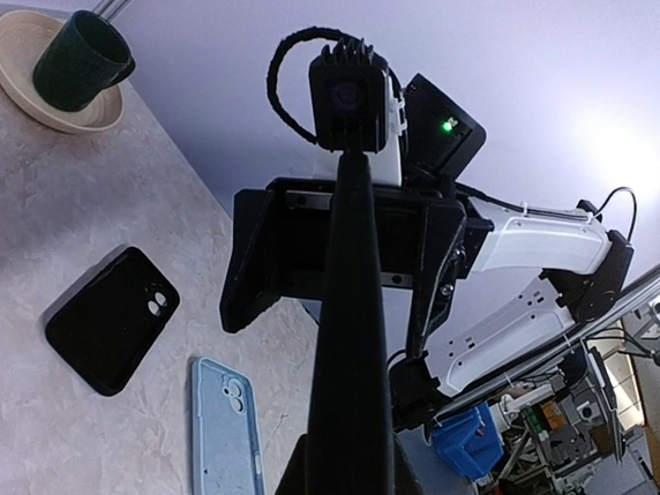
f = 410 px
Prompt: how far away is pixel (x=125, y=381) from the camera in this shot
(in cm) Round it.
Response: 28 cm

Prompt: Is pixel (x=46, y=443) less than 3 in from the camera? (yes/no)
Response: no

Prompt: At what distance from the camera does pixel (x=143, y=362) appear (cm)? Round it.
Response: 32 cm

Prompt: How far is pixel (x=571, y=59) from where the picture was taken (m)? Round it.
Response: 0.55 m

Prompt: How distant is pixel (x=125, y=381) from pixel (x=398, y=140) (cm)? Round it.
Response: 27 cm

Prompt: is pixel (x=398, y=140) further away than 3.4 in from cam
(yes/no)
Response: yes

